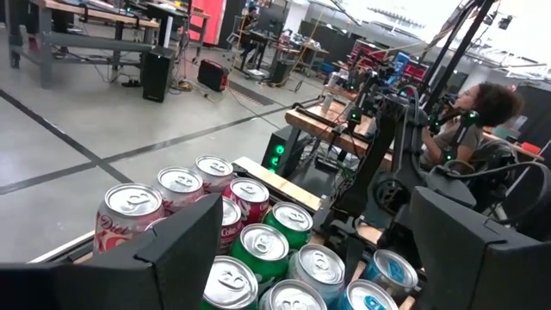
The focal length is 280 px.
Measured from the camera, the spot at pixel (x=254, y=39) is 5.64 meters away.
The picture puts the spot at pixel (x=59, y=23) at a depth of 2.83 meters.
The distance between the lens and the spot at pixel (x=362, y=102) is 2.01 meters.
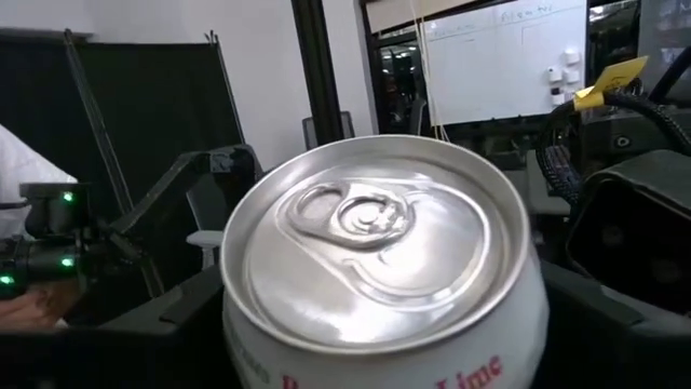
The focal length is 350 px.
Measured from the camera, the spot at pixel (x=273, y=47) is 2.74 meters away.
The picture puts the spot at pixel (x=491, y=67) at a depth of 2.70 meters.
The distance between the lens and the spot at pixel (x=560, y=57) is 2.52 meters.
